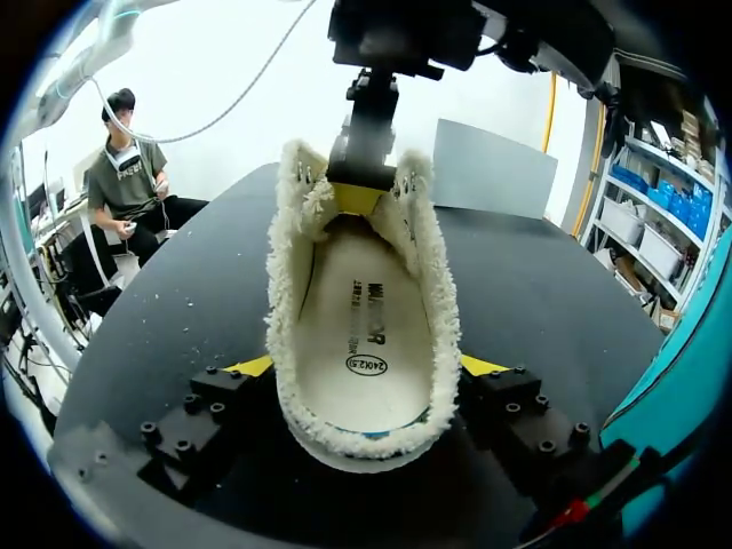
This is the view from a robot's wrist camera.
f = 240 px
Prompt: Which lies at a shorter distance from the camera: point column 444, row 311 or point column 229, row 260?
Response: Point column 444, row 311

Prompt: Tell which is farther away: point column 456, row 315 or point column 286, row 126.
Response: Point column 286, row 126

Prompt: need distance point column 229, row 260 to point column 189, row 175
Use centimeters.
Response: Approx. 168.7 centimetres

